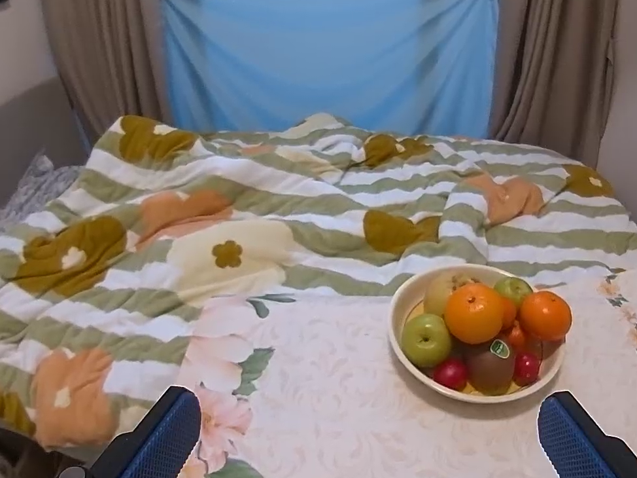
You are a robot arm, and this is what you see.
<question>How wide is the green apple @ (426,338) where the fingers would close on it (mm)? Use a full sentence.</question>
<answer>A gripper closing on the green apple @ (426,338) needs an opening of about 48 mm.</answer>
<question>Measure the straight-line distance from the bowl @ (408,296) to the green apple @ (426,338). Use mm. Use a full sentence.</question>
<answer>The estimated distance from the green apple @ (426,338) to the bowl @ (408,296) is 93 mm.</answer>
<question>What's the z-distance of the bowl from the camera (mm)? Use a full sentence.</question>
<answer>From the lens, the bowl is about 472 mm away.</answer>
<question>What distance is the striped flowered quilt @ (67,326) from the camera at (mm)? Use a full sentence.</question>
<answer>The camera depth at the striped flowered quilt is 672 mm.</answer>
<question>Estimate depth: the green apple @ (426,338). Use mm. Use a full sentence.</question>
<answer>The camera sees the green apple @ (426,338) at a depth of 387 mm.</answer>
